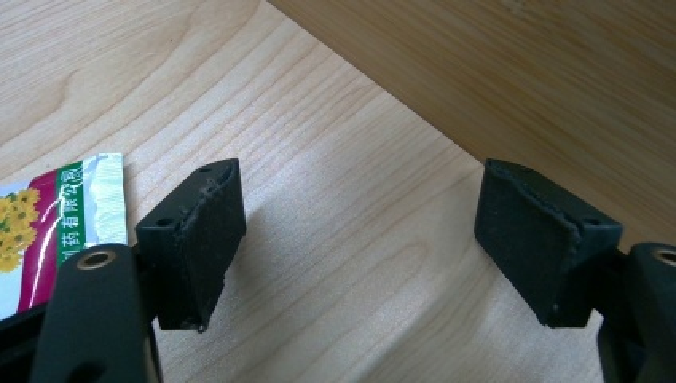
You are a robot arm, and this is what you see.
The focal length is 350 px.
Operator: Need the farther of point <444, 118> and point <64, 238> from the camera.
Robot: Point <444, 118>
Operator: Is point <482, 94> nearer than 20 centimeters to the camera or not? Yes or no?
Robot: Yes
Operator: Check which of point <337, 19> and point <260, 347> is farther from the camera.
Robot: Point <337, 19>
